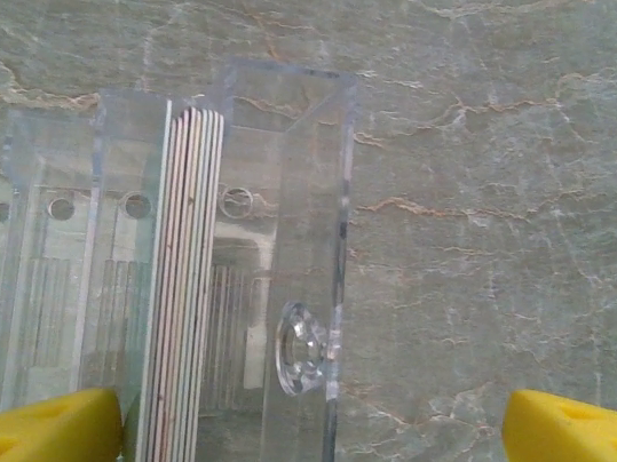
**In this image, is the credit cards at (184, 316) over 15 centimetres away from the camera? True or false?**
false

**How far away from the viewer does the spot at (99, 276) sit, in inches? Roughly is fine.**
I'd estimate 6 inches.

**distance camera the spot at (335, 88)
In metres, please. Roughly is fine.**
0.18 metres or so.

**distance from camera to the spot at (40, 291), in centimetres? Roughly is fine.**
Maybe 15 centimetres.

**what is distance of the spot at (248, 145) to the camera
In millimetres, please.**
172 millimetres, roughly.

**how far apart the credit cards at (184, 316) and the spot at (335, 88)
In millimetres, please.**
Around 133 millimetres, point to point.

